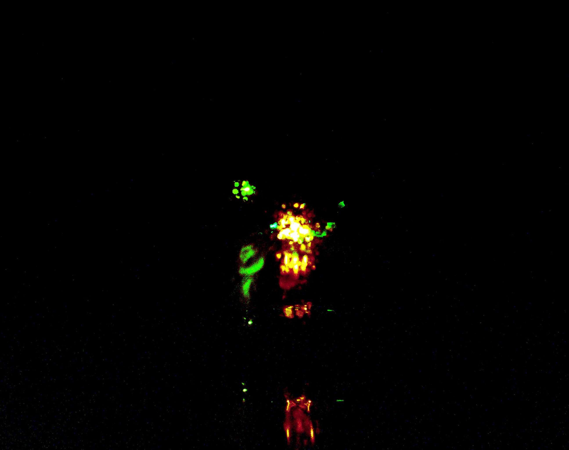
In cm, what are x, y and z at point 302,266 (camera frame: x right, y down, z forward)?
(52, 154, 779)

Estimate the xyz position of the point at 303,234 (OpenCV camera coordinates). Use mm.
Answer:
(1116, 803, 15561)

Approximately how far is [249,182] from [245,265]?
1902 cm

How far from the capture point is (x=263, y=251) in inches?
465

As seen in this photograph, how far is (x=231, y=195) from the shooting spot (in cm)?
2446

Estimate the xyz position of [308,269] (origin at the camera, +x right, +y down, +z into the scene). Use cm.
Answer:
(65, 147, 701)

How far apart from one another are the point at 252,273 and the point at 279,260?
2278 millimetres

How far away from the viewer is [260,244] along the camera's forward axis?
53.8 ft

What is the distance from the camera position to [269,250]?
41.9ft

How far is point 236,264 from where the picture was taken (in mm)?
8459

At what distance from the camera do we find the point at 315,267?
7.54m

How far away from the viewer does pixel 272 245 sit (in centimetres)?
1527

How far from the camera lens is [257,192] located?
2940 cm

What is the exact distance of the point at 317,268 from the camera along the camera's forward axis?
289 inches
